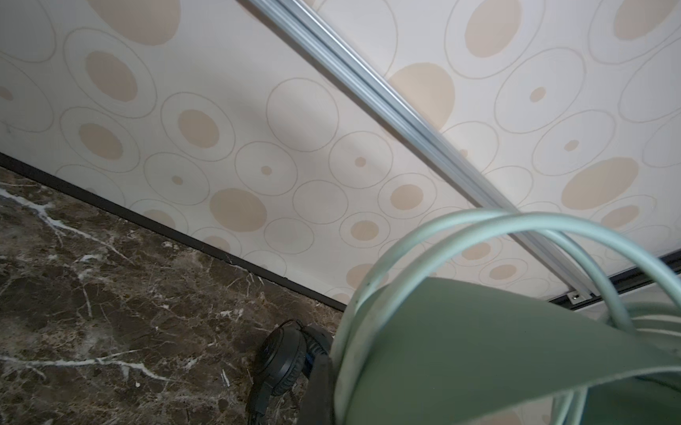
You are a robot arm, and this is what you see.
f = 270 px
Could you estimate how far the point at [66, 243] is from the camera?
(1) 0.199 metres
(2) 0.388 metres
(2)

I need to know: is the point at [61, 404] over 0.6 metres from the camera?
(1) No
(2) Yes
(1)

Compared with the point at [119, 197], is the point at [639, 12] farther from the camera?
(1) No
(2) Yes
(1)

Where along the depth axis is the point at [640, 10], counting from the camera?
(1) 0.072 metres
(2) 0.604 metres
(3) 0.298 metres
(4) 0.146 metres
(3)

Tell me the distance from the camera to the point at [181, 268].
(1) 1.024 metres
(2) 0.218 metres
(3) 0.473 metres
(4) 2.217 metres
(3)

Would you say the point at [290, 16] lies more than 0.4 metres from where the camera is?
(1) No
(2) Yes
(1)

